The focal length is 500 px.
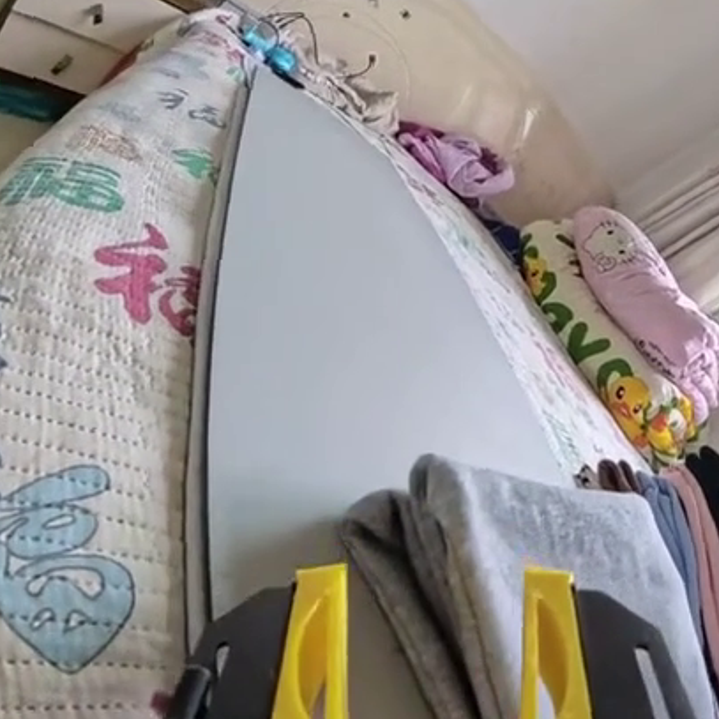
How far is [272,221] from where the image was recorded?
0.48 meters

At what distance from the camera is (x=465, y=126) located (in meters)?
2.17

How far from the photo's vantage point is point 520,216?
7.941 ft

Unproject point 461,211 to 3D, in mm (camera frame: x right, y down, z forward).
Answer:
(351, -558, 1831)

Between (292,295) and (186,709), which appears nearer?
(186,709)

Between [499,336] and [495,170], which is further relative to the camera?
[495,170]

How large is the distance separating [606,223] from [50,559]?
1979 mm

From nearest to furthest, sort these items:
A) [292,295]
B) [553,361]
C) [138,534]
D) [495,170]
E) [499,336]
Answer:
[138,534], [292,295], [499,336], [553,361], [495,170]

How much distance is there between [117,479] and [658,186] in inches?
111.83

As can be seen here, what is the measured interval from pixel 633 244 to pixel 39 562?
191.3 centimetres

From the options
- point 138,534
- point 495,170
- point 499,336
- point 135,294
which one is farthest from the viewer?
point 495,170

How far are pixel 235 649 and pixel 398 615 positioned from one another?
0.477 feet

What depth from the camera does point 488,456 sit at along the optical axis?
1.390 ft

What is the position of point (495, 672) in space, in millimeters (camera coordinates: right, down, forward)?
(53, 122, 164)

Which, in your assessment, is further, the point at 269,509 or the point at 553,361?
the point at 553,361

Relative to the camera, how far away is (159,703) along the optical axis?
0.13 metres

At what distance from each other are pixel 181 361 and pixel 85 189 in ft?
0.60

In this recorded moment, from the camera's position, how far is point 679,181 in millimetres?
2211

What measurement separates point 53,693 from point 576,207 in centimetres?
284.2

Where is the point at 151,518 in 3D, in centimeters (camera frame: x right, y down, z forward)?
(-8.5, 5.7, 18.5)

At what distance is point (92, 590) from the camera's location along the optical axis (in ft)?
0.48

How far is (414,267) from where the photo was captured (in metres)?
0.71

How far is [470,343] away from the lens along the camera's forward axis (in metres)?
0.63
